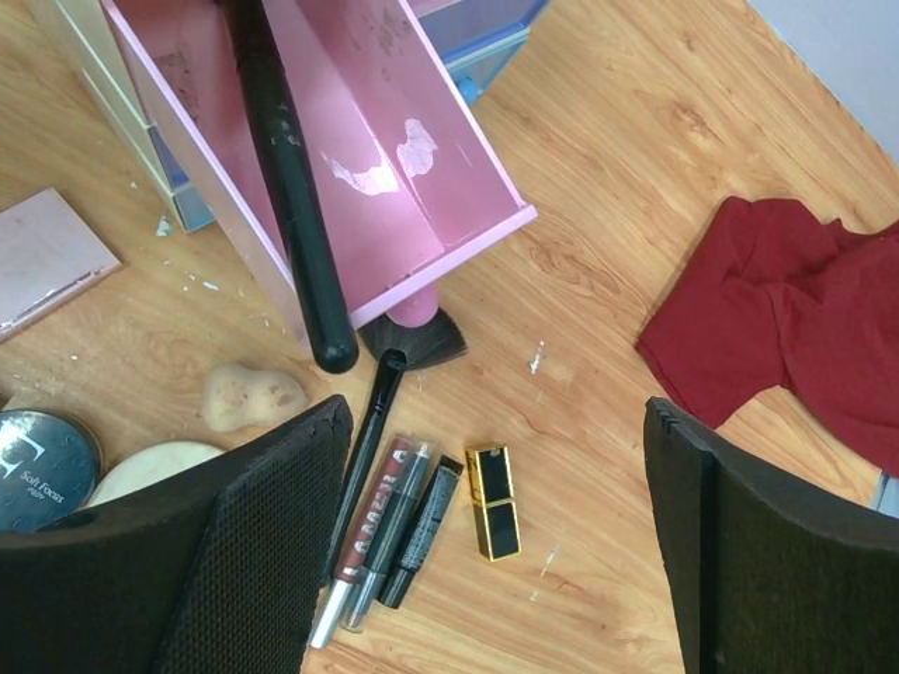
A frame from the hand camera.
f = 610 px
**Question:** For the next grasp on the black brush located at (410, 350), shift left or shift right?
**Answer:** I'm going with left.

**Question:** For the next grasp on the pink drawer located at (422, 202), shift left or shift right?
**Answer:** I'm going with left.

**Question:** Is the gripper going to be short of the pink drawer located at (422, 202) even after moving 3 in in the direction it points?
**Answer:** Yes.

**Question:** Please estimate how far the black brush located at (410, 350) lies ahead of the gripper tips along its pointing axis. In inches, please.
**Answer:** It's 6.4 in.

